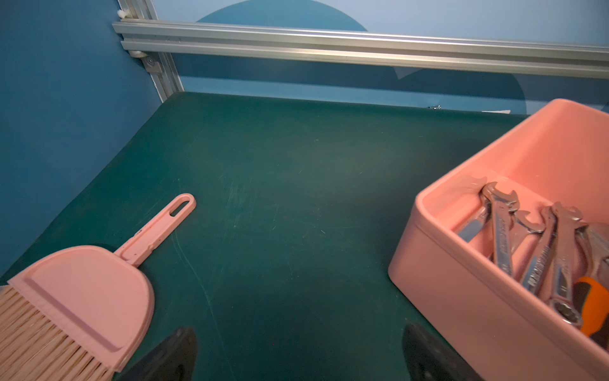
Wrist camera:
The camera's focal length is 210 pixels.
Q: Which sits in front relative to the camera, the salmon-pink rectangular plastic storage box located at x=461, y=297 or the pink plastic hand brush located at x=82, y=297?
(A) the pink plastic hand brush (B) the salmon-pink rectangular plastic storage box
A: (B)
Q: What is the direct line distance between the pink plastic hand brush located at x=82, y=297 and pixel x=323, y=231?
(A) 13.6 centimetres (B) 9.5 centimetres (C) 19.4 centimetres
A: (C)
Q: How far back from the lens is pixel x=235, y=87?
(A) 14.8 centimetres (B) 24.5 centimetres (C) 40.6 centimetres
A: (C)
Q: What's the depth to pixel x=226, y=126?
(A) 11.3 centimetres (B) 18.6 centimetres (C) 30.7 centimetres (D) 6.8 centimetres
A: (C)
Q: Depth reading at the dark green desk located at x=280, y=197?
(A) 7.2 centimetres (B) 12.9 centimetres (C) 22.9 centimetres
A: (C)
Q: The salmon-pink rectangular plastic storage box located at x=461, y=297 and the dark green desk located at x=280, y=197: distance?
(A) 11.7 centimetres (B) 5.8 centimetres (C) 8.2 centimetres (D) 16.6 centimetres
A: (D)
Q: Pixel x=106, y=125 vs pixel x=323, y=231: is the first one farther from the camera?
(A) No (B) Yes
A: (B)
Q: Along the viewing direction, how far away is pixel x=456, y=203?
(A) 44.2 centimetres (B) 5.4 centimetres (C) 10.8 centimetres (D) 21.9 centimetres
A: (D)
